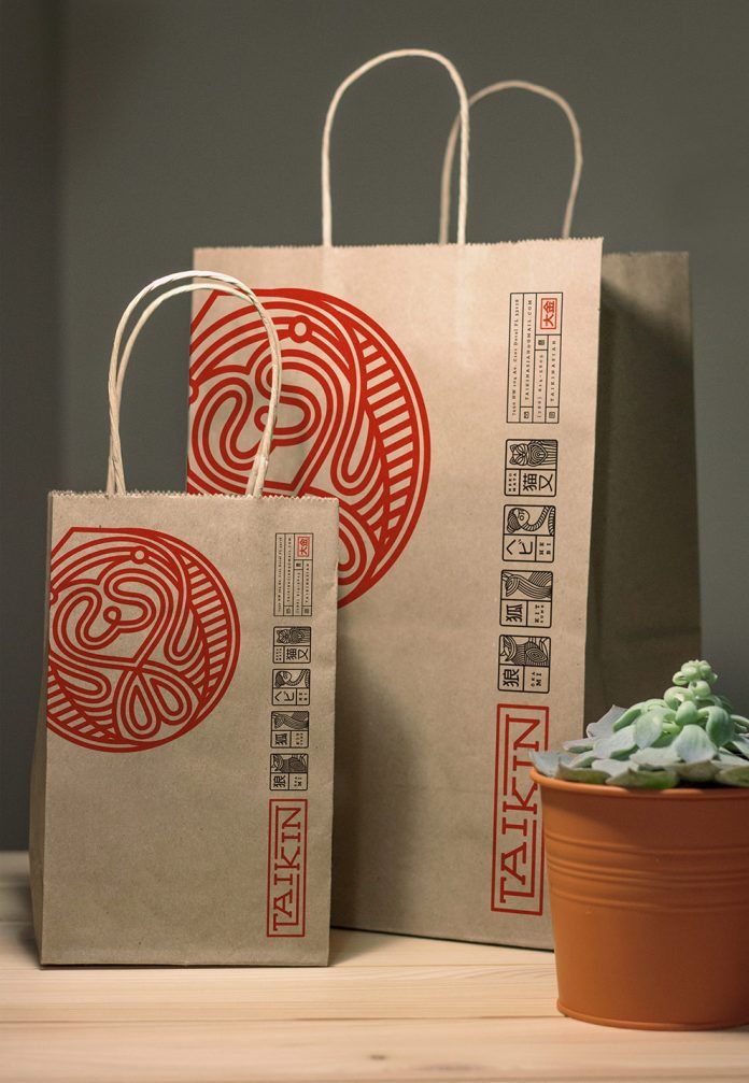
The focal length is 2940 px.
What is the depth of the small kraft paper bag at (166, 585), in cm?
134.5
